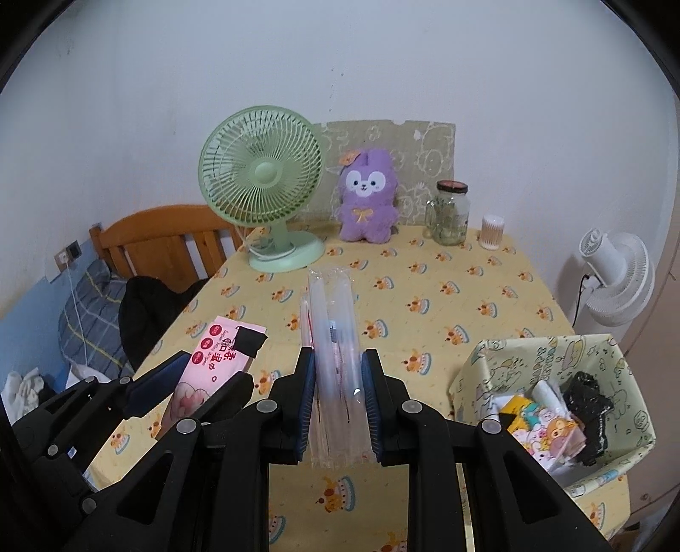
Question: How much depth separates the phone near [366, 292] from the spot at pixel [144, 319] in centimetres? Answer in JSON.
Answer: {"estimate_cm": null}

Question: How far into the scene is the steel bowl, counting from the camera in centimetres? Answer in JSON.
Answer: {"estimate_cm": null}

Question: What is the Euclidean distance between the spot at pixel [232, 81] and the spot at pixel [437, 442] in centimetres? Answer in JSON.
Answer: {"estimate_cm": 78.9}

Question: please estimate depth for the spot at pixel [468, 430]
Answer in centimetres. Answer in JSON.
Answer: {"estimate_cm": 6.9}

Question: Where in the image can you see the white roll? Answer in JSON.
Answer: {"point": [550, 395]}

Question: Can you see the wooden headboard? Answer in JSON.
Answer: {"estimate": true}

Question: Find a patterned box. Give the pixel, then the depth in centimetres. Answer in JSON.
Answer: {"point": [527, 356], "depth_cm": 19.5}

